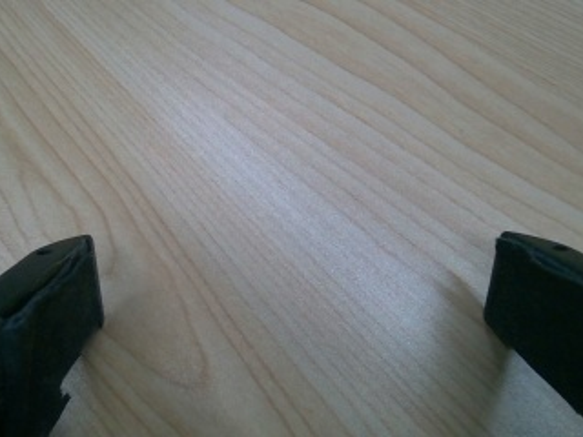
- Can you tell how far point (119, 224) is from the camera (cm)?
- 10.3 centimetres
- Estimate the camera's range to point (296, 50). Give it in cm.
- 13.8 centimetres
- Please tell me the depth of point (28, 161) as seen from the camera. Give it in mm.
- 110 millimetres
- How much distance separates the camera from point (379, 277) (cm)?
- 10.2 centimetres
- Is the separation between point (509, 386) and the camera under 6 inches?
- yes
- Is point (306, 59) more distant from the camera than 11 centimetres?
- yes
